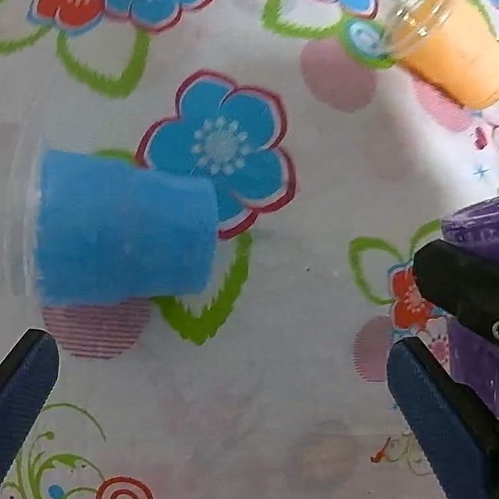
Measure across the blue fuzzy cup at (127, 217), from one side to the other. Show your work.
True size ≈ 5.4 cm
Edge pixels: (121, 301), (131, 165)
Size in the image = √((131 - 121)² + (301 - 165)²) = 136 px
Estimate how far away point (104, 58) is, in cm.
22.6
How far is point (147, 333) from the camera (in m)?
0.20
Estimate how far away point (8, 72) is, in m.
0.21
